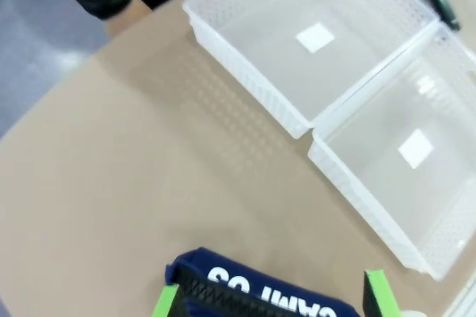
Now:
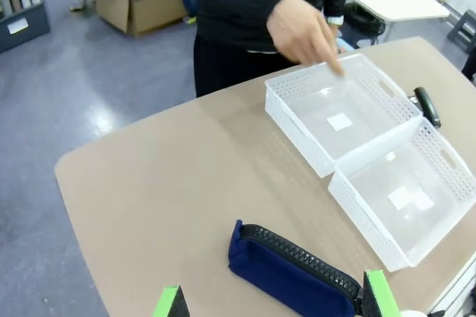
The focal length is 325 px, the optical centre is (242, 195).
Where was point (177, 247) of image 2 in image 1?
[107, 290]
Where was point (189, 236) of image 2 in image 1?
[119, 271]
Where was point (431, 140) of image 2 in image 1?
[453, 56]
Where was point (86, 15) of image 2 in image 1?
out of view
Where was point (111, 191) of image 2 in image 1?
[14, 225]
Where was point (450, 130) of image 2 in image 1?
[472, 30]
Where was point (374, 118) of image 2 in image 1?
[366, 24]
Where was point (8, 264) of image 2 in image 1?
out of view
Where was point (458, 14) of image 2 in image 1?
out of view
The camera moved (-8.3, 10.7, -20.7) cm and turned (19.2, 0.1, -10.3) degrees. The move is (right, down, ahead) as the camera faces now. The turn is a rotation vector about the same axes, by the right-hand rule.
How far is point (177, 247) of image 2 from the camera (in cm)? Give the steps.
Same point in image 1: (107, 290)
Lens distortion: too large to triangulate
Depth ≈ 50.4 cm
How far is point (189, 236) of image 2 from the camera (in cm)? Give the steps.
Same point in image 1: (119, 271)
Lens distortion: too large to triangulate
Depth ≈ 51.6 cm
